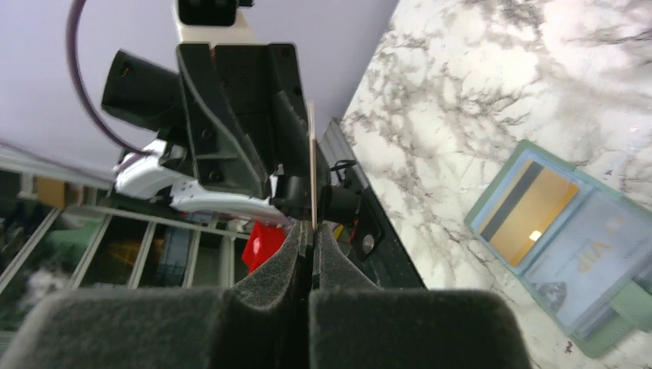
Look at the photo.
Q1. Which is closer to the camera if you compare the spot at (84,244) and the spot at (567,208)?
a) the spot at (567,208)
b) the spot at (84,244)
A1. a

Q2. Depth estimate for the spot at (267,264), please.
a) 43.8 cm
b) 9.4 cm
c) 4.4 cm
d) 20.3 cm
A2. b

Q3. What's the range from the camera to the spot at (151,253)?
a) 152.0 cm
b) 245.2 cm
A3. b

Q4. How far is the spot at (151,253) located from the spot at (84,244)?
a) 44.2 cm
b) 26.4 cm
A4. a

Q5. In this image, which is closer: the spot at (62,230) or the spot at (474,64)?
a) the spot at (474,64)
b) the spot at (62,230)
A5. a

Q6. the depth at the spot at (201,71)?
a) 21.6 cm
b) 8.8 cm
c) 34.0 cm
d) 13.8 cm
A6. a

